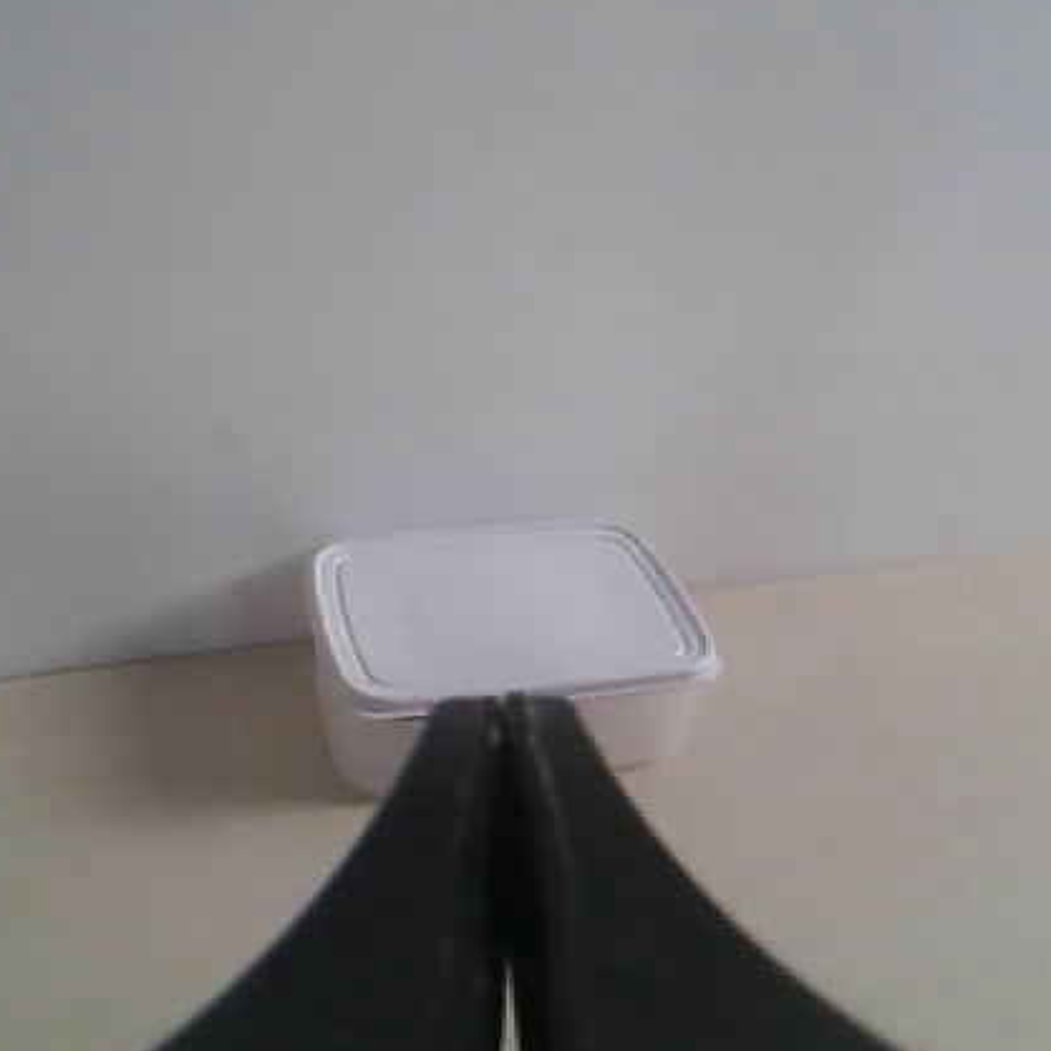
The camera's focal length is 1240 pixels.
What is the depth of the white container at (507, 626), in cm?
61.1
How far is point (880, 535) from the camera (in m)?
0.767
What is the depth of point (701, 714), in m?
0.656
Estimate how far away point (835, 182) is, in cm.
61.4
